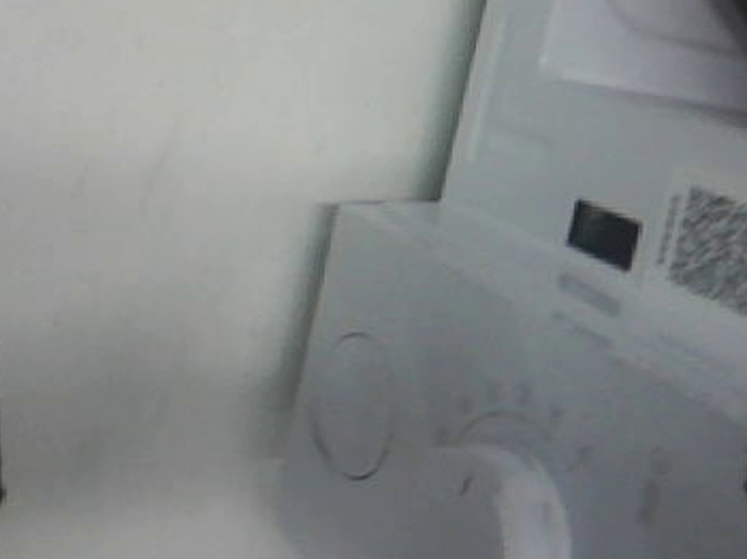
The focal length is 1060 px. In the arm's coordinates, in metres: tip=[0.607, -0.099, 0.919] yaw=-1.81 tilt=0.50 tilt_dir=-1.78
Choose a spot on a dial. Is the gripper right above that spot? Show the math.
Dial: at (517, 538)
Where the gripper would land: (32, 57)
Gap right in the image ≈ 0.055 m
Gap up in the image ≈ -0.071 m
Image right, in the arm's axes = (cos(yaw), sin(yaw)) = (cos(-1.81), sin(-1.81)) = (-0.237, -0.972)
Image up, in the arm's axes = (-sin(yaw), cos(yaw)) = (0.972, -0.237)
Move = gap right · image right + gap up · image up = 0.055 · (-0.237, -0.972) + (-0.071) · (0.972, -0.237) = (-0.082, -0.037) m
Goal = tip + move = (0.607, -0.099) + (-0.082, -0.037) = (0.525, -0.136) m
Length of the move = √((-0.082)² + (-0.037)²) = 0.090 m
Lined up (within 0.02 m)? 0.090 ≥ 0.02, so no
